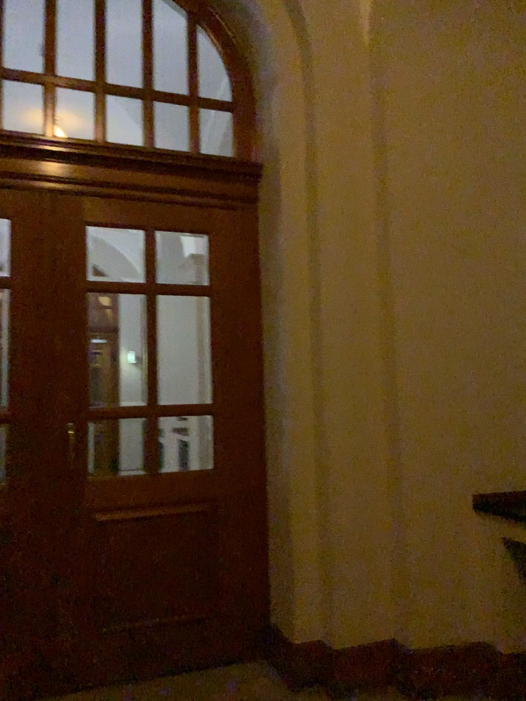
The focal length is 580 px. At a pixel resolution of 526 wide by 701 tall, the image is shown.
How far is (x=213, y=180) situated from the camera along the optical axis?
11.2 feet

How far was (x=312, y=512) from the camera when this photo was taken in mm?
3041

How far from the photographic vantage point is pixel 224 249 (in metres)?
3.46

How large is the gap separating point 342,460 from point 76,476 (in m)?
1.39

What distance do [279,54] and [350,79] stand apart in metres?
0.42

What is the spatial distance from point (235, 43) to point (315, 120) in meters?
0.70

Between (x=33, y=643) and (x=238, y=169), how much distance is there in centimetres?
277

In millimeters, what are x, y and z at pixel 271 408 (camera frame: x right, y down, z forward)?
(53, 370, 3309)

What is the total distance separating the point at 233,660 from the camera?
322cm

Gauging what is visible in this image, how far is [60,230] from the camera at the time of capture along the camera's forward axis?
10.3 feet

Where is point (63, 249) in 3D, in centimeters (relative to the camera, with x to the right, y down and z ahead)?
(-107, -51, 314)

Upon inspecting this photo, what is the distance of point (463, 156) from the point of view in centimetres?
322

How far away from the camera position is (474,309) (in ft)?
10.3

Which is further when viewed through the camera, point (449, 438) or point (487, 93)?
point (487, 93)

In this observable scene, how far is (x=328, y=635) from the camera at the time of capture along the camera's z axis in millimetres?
2979

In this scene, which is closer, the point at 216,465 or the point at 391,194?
the point at 391,194

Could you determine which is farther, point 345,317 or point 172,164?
point 172,164

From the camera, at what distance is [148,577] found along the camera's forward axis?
3162 mm

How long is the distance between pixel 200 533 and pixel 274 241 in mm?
1702

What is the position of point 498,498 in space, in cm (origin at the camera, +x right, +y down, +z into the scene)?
(119, 78, 293)

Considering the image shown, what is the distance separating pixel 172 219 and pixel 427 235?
4.71ft
